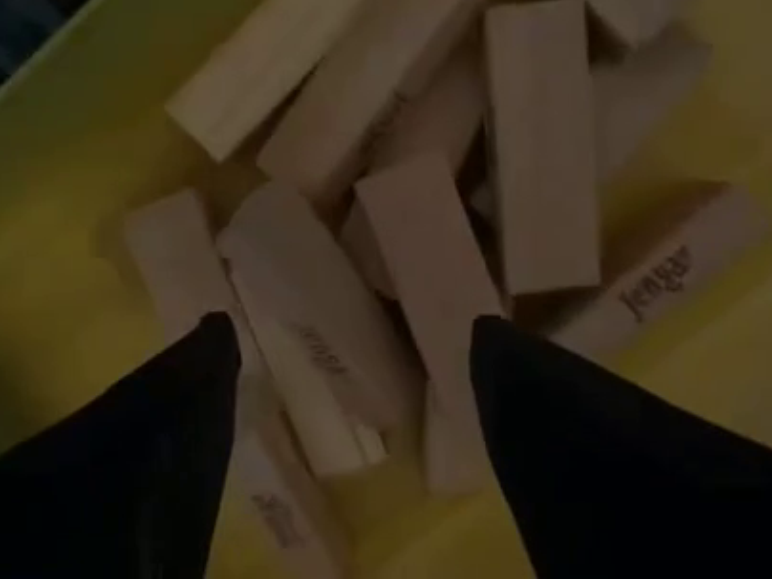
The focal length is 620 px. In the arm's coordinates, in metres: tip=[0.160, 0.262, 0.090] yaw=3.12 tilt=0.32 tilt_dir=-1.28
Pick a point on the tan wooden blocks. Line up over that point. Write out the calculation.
Tan wooden blocks: at (417, 119)
Where the gripper would land: (367, 297)
Offset right in the image ≈ 0.014 m
Offset up in the image ≈ 0.049 m
Image right, in the arm's axes = (cos(yaw), sin(yaw)) = (cos(3.12), sin(3.12)) = (-1.000, 0.022)
Image up, in the arm's axes = (-sin(yaw), cos(yaw)) = (-0.022, -1.000)
Move = offset right · image right + offset up · image up = 0.014 · (-1.000, 0.022) + 0.049 · (-0.022, -1.000) = (-0.015, -0.049) m
Goal = tip + move = (0.160, 0.262) + (-0.015, -0.049) = (0.145, 0.213) m
Distance to move = √((-0.015)² + (-0.049)²) = 0.051 m
Already lined up (within 0.02 m)? 0.051 ≥ 0.02, so no
